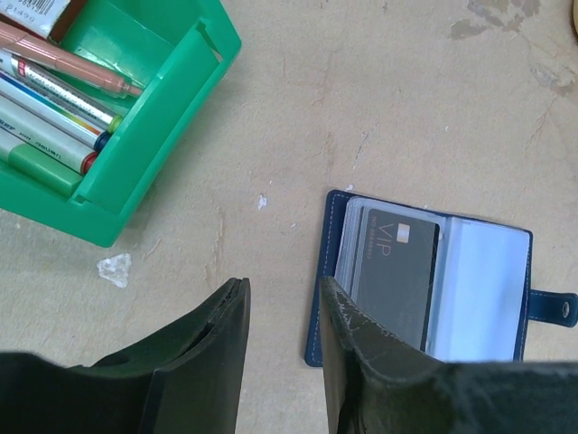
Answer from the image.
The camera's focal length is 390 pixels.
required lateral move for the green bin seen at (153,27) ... Left
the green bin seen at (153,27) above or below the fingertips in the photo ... Above
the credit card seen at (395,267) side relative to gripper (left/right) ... Right
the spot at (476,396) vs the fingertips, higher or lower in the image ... Lower
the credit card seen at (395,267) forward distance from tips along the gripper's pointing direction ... 5.4 cm
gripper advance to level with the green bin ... 13.1 cm
